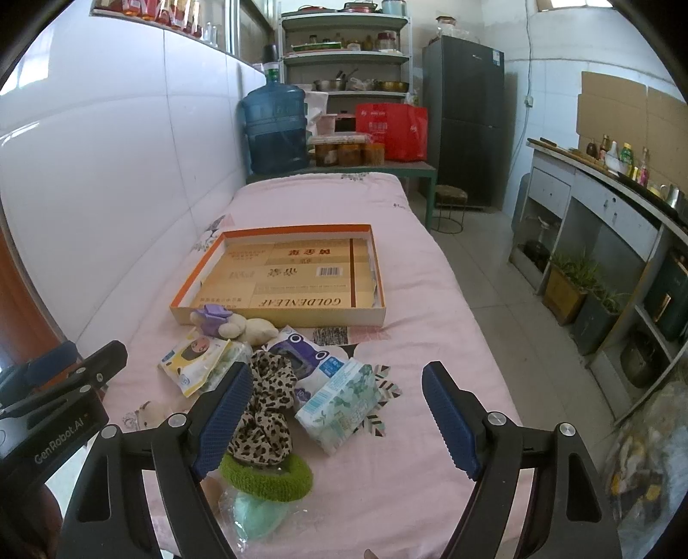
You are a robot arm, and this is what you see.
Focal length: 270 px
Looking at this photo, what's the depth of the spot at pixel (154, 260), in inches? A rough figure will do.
17in
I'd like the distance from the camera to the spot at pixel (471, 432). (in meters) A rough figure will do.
0.07m
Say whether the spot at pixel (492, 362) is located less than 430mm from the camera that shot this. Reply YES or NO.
YES
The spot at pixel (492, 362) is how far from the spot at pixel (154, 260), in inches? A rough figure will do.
23in
